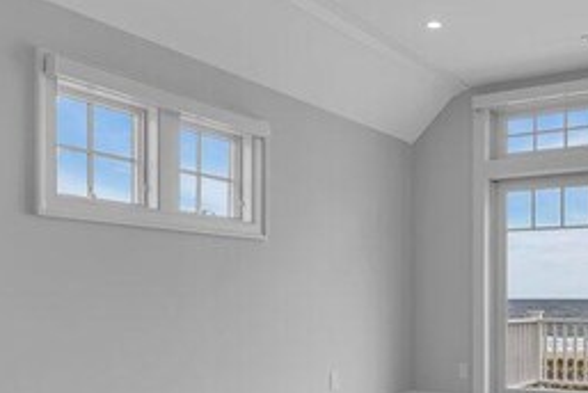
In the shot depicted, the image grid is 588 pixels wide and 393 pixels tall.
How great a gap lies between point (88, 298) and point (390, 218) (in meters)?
2.61

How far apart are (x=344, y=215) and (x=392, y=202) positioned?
619 millimetres

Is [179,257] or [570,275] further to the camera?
[570,275]

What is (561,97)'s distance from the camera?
192 inches

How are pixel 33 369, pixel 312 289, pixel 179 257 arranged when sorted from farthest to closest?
1. pixel 312 289
2. pixel 179 257
3. pixel 33 369

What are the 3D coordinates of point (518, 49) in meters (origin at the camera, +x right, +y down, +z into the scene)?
(1.54, -1.01, 4.53)

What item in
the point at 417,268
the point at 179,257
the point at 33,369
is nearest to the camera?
the point at 33,369

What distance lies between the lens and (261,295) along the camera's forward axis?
4322 mm

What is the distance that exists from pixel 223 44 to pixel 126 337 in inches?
67.0

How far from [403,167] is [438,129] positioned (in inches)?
17.0

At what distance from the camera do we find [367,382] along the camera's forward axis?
5037 millimetres

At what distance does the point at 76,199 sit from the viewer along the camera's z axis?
138 inches

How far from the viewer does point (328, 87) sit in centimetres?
477

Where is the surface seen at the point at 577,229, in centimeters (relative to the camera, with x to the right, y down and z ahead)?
(217, 23, 482)

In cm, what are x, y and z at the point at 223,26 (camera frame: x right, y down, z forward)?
(-33, -90, 400)

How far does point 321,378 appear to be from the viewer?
4656 mm

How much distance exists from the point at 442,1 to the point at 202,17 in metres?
1.32

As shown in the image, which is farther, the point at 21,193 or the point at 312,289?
the point at 312,289

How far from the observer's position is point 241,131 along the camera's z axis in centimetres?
431

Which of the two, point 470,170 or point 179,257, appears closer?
point 179,257

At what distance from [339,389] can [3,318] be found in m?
2.40

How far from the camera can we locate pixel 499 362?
5104 millimetres

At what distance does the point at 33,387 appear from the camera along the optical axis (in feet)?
10.5
